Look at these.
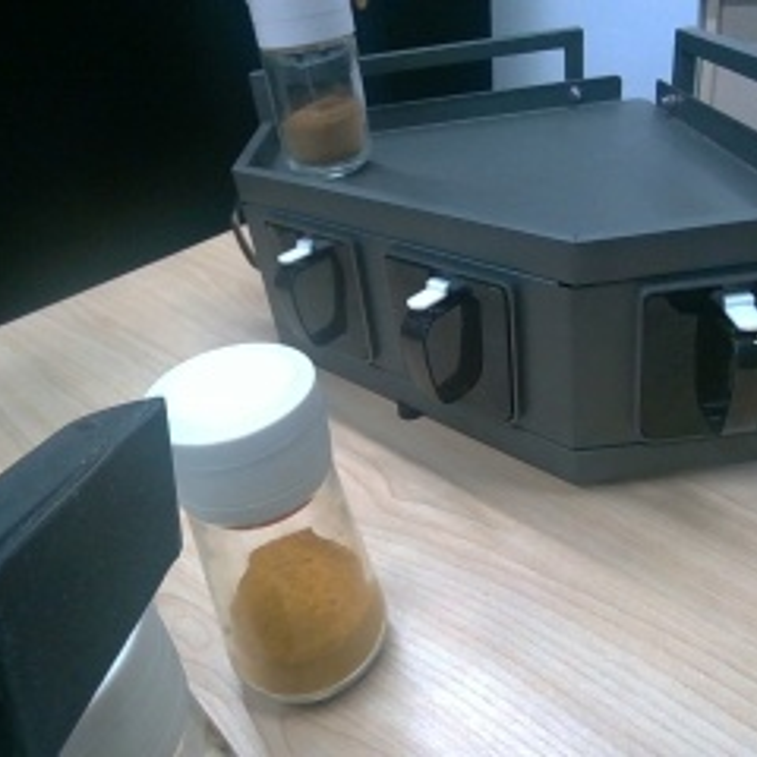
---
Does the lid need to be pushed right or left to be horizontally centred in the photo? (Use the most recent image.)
right
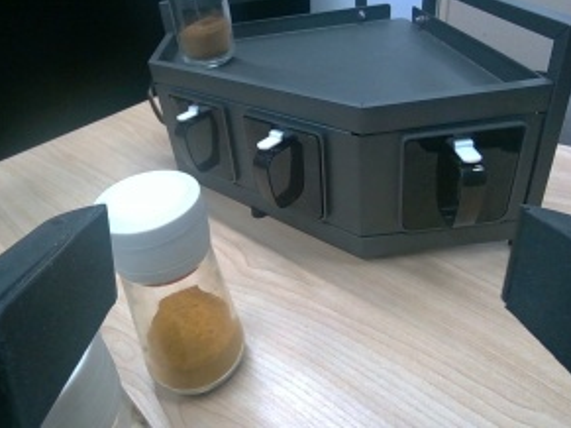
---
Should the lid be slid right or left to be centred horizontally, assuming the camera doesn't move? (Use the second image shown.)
right
